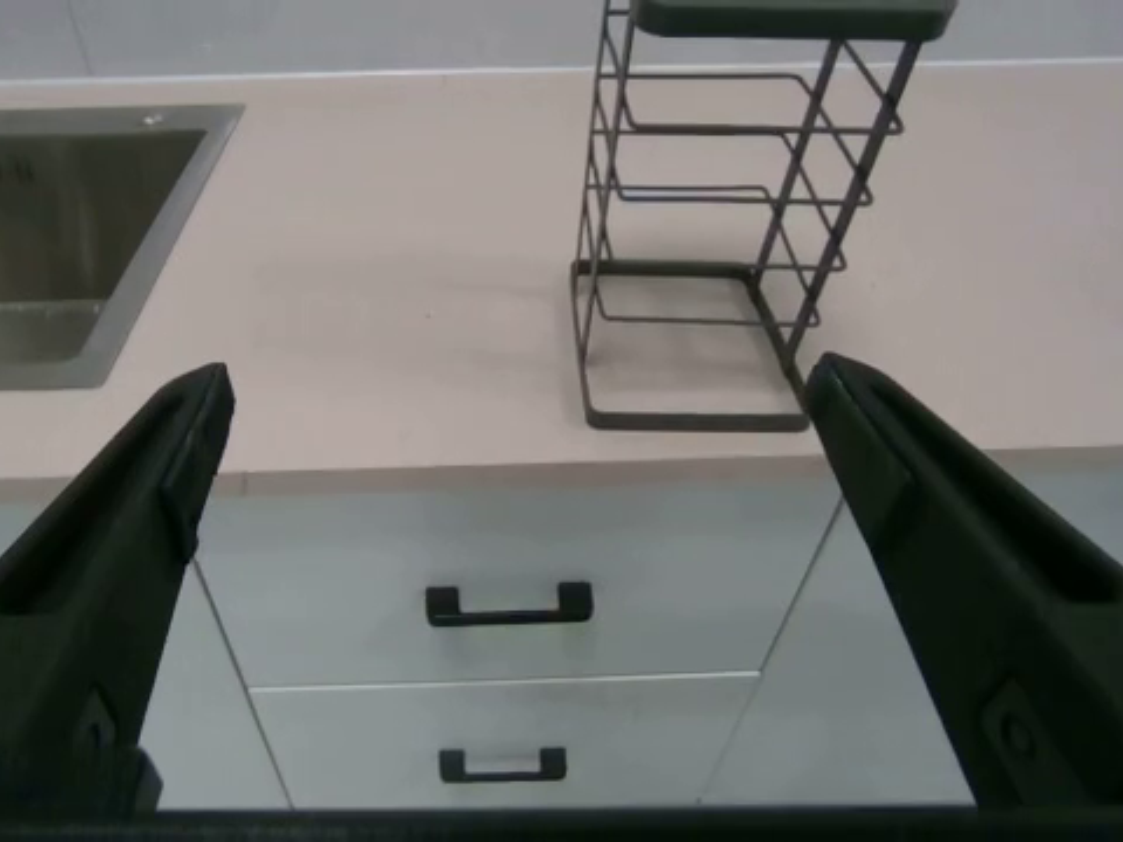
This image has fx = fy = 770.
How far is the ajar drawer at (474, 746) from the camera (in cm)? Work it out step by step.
Actual size: about 36.4 cm
Edge pixels: (274, 752), (725, 739)
Size in the image = sqrt((725 - 274)^2 + (752 - 739)^2) = 451 px
Depth = focal length * actual size / size in the image = 770 * 36.4 / 451 = 62.1 cm
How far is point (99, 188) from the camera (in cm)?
69.7
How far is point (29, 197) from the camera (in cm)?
70.2
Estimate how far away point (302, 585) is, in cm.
44.8
